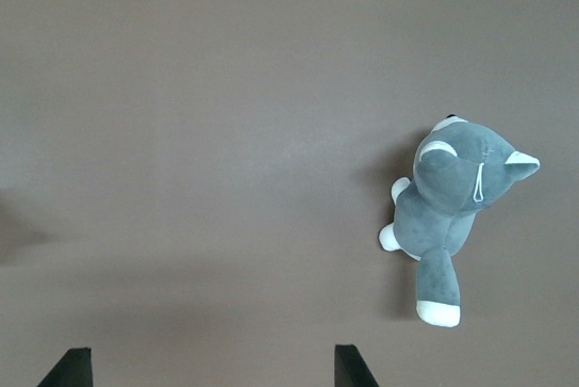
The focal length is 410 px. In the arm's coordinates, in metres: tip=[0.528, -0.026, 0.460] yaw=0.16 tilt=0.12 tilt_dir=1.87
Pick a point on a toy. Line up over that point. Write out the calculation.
Toy: pixel (466, 164)
Spot straight below the gripper: (236, 243)
Gap right in the picture ≈ 0.272 m
Gap up in the picture ≈ 0.101 m
Picture right, in the arm's axes = (cos(yaw), sin(yaw)) = (cos(0.16), sin(0.16)) = (0.987, 0.159)
Picture up, in the arm's axes = (-sin(yaw), cos(yaw)) = (-0.159, 0.987)
Move = gap right × picture right + gap up × picture up = 0.272 × (0.987, 0.159) + 0.101 × (-0.159, 0.987) = (0.252, 0.143) m
Target = tip + move = (0.528, -0.026) + (0.252, 0.143) = (0.780, 0.117) m
Length of the move = √(0.252² + 0.143²) = 0.290 m
Lined up before moving (within 0.02 m)? 0.290 ≥ 0.02, so no
